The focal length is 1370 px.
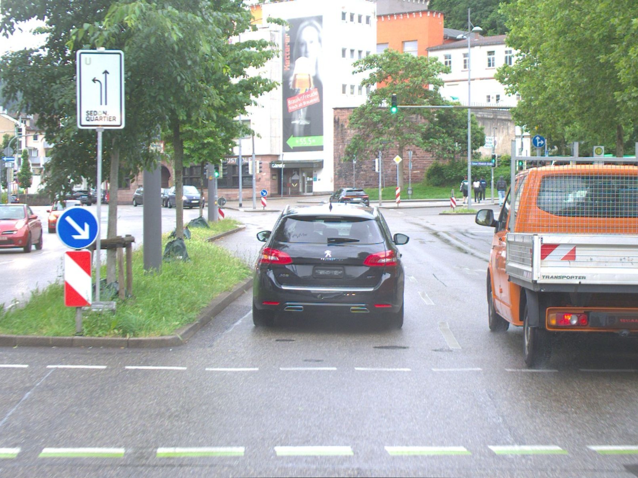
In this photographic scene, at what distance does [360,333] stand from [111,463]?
298 inches

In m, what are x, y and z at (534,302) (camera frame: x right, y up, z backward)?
(2.11, -0.62, -13.39)

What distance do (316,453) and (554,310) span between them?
12.4 ft

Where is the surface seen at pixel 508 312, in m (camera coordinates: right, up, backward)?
(2.12, -0.82, -15.26)

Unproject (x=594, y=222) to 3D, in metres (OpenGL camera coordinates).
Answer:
(2.70, 0.16, -13.32)

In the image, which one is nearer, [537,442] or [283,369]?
[537,442]

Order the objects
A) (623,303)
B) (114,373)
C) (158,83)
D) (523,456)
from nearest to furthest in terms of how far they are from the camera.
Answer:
(523,456), (114,373), (623,303), (158,83)

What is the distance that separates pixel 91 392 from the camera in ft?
35.3

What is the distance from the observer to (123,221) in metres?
16.3

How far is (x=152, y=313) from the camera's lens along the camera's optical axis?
15.0m

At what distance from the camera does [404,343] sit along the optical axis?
48.2ft

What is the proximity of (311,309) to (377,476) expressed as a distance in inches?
272

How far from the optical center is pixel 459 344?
14964 millimetres

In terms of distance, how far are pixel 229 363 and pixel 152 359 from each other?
41.9 inches

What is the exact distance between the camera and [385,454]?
8459 mm

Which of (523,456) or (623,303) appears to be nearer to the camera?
(523,456)

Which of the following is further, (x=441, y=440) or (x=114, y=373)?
(x=114, y=373)

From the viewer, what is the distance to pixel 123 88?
14.7m

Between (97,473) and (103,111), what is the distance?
7521 mm

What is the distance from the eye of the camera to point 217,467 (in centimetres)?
799

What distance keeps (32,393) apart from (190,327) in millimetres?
4276

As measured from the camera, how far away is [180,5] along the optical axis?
15779 mm

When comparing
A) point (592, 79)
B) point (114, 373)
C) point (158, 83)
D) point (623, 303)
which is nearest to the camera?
point (114, 373)
